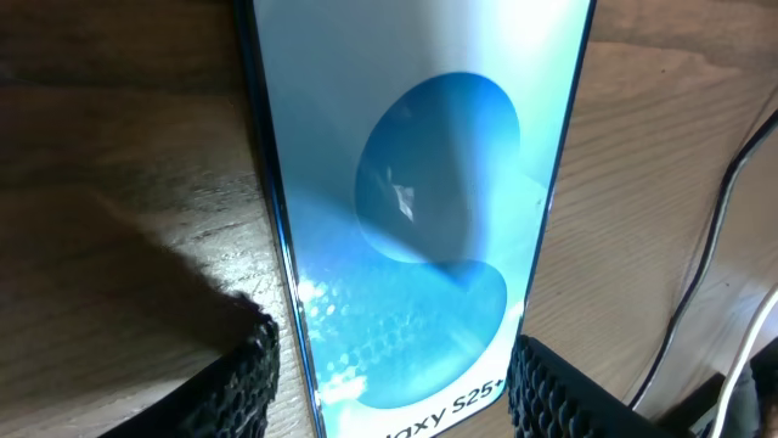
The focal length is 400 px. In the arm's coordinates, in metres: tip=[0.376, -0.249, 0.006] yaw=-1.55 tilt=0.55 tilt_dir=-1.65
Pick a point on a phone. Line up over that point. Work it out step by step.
Phone: pixel (411, 91)
Spot straight below the gripper: (372, 338)
Error right in the image ~ 0.008 m
Error up in the image ~ 0.061 m
Image right, in the arm's axes = (cos(yaw), sin(yaw)) = (cos(-1.55), sin(-1.55)) = (0.021, -1.000)
Image up, in the arm's axes = (-sin(yaw), cos(yaw)) = (1.000, 0.021)
Move = error right * image right + error up * image up = 0.008 * (0.021, -1.000) + 0.061 * (1.000, 0.021) = (0.061, -0.007) m
Target = tip + move = (0.376, -0.249) + (0.061, -0.007) = (0.437, -0.256) m
Length of the move = sqrt(0.061**2 + (-0.007)**2) = 0.061 m
Lined up before the move (within 0.02 m)? 0.061 >= 0.02, so no
